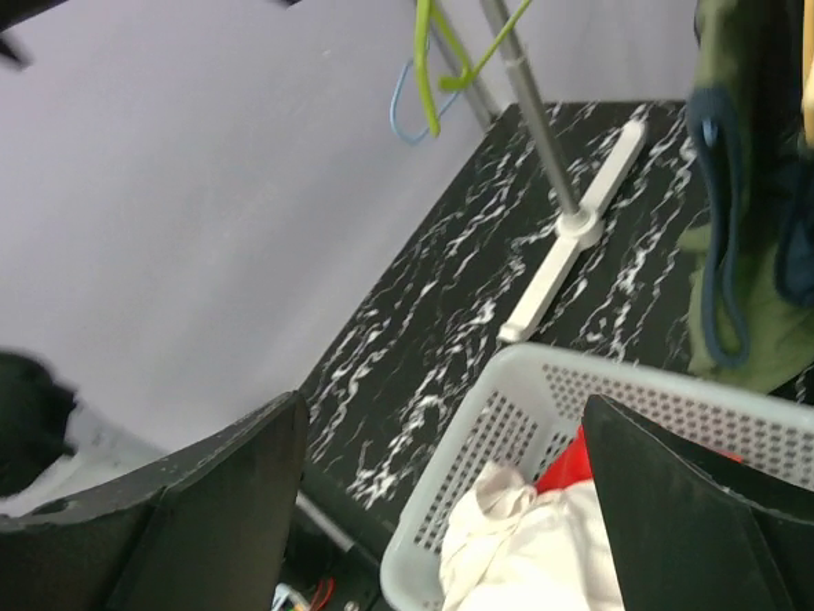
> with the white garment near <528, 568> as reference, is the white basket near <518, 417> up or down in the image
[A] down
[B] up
[B]
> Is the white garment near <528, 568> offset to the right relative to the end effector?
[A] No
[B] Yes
[B]
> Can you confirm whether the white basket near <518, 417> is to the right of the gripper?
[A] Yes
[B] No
[A]
